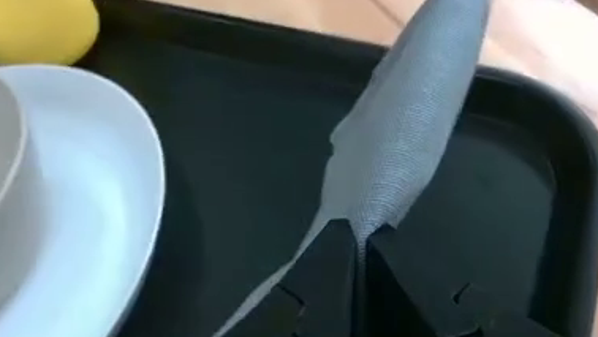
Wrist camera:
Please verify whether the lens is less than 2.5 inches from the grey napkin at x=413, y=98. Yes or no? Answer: no
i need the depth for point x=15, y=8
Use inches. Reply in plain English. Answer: Roughly 13.1 inches.
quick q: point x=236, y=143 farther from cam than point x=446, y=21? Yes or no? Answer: yes
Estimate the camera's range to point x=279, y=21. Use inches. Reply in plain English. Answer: Looks like 15.5 inches.
